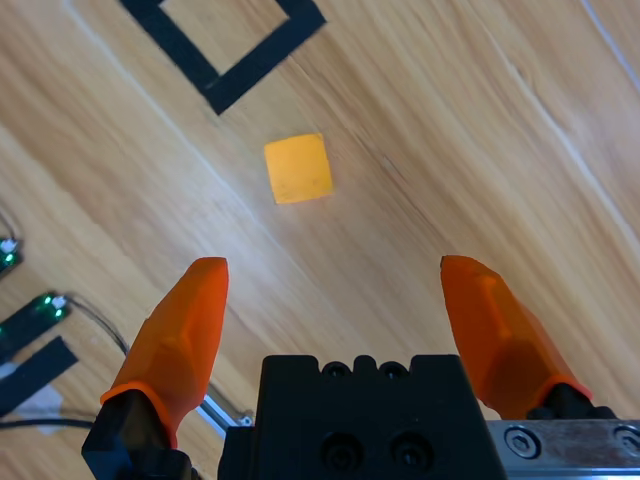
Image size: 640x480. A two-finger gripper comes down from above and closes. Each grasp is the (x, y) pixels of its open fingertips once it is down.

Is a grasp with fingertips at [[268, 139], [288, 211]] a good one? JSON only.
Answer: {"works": true}

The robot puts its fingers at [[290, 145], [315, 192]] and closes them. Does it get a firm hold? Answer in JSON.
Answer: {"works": false, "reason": "too_narrow"}

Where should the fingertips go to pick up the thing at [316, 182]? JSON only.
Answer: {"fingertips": [[256, 179], [340, 163]]}

